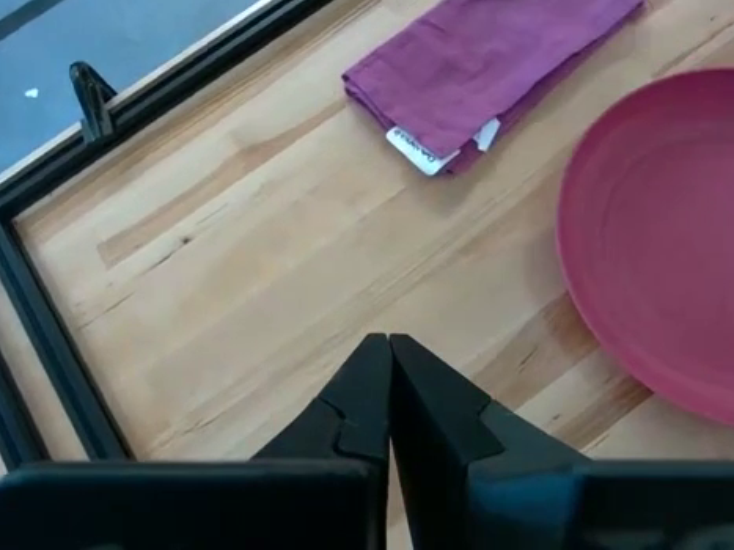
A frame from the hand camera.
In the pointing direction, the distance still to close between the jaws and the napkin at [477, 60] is 35 cm.
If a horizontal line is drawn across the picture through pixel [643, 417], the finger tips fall above it.
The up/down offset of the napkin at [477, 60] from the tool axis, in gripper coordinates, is 8 cm up.
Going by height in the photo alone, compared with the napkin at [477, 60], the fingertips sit lower.
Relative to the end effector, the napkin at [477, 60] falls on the right.
